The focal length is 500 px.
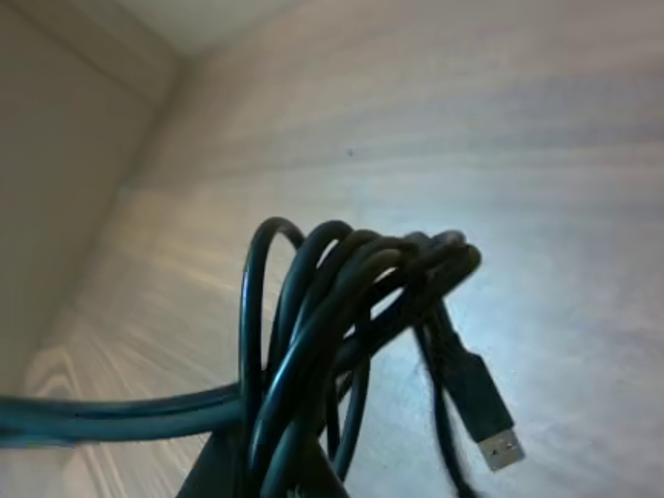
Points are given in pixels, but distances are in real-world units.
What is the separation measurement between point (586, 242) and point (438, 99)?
0.550ft

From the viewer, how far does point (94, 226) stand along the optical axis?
32.38 inches

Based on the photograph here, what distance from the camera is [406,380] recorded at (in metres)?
0.297

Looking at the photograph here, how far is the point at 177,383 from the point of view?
1.501ft

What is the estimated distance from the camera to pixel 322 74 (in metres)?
0.520

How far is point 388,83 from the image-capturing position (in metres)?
0.434

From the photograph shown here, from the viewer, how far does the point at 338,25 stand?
0.540 meters

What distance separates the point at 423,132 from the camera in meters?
0.380

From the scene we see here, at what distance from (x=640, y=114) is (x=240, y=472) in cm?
28.4

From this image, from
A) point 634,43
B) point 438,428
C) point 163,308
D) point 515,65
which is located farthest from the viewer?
point 163,308

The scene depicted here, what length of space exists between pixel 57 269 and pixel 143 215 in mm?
222

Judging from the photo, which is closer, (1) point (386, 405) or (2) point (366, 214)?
(1) point (386, 405)

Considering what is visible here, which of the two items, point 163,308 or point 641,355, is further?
point 163,308

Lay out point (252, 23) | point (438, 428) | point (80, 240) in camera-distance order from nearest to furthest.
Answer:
point (438, 428) < point (252, 23) < point (80, 240)

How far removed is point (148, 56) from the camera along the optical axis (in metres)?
0.842

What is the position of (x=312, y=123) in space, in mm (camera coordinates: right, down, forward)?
(-20, -123, 491)

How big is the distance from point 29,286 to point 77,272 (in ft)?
0.258

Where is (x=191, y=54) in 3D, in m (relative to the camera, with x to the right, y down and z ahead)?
(-0.250, -0.346, 0.862)

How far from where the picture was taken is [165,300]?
0.549 metres

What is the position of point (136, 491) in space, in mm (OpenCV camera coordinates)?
(-177, 219, 428)

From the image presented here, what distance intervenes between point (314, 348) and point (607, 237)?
226mm

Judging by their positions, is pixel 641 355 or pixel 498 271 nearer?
pixel 641 355

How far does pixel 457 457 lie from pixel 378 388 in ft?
0.207
